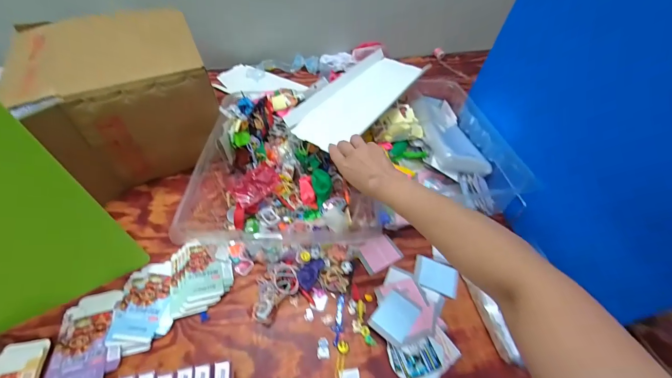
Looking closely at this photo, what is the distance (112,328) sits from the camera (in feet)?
1.670

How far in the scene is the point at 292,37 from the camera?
111.5 cm

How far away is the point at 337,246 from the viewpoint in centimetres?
63.4

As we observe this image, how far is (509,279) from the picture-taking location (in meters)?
0.288

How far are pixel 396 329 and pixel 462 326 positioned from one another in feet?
0.434

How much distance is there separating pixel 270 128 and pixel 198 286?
38.1 cm

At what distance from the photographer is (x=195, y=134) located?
69.9cm

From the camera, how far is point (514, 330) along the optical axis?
11.16 inches

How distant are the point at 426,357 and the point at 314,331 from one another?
197 mm

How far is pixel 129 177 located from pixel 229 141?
0.794 ft

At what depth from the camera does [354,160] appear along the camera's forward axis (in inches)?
17.93

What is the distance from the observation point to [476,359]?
0.505m

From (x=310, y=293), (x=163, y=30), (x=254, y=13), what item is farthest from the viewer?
(x=254, y=13)

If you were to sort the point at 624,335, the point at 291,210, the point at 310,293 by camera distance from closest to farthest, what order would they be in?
1. the point at 624,335
2. the point at 310,293
3. the point at 291,210

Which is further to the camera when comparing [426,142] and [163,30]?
[163,30]

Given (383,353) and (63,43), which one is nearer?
(383,353)

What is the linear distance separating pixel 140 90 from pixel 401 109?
589 millimetres

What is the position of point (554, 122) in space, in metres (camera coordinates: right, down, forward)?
(0.394, -0.120, 0.528)

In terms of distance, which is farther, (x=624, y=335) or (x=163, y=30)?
(x=163, y=30)

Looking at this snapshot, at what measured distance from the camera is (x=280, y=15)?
1.070 m

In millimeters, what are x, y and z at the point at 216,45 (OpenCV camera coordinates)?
(-443, -532, 1086)

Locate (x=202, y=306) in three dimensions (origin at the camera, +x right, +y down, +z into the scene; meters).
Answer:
(-0.245, 0.216, 0.537)

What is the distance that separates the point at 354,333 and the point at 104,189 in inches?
24.92
